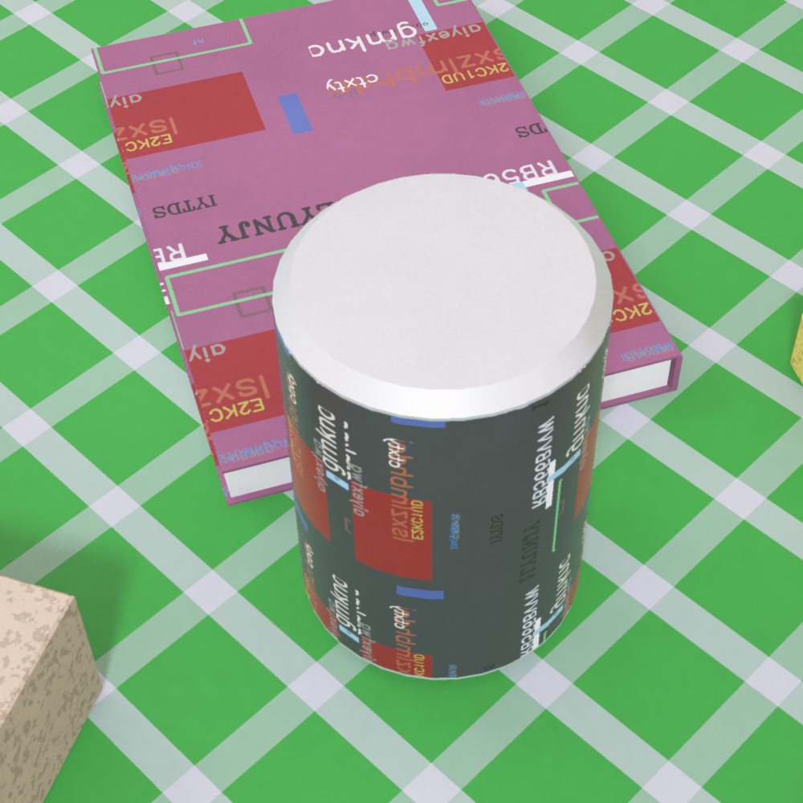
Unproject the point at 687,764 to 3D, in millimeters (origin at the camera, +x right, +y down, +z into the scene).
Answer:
(70, 88, 381)

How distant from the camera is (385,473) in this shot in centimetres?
33.3

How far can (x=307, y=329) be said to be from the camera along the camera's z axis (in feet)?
1.073

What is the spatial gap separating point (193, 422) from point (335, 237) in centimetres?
12.6

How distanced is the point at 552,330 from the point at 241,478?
0.134 m

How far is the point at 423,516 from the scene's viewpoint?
34.1 cm

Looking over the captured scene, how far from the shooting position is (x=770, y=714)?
0.390m

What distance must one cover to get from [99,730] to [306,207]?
181 millimetres

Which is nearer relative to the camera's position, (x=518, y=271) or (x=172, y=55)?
(x=518, y=271)

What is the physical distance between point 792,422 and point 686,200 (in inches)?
3.84

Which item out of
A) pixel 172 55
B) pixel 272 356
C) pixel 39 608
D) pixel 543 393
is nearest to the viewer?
pixel 543 393

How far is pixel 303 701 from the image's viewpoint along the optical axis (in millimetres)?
394

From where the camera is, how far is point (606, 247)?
0.477 meters

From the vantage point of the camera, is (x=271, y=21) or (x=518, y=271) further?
(x=271, y=21)

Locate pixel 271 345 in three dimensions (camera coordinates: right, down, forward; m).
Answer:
(-0.038, -0.016, 0.453)

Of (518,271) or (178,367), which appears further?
(178,367)

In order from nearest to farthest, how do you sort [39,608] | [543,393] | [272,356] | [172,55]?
[543,393] → [39,608] → [272,356] → [172,55]

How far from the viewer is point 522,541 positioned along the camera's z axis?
35.6 cm

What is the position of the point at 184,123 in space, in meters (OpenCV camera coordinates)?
(-0.072, -0.092, 0.519)

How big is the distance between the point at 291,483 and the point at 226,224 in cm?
9.5

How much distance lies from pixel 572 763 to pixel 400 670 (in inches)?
1.90

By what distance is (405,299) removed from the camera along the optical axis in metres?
0.332

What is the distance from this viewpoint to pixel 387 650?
38.7 cm
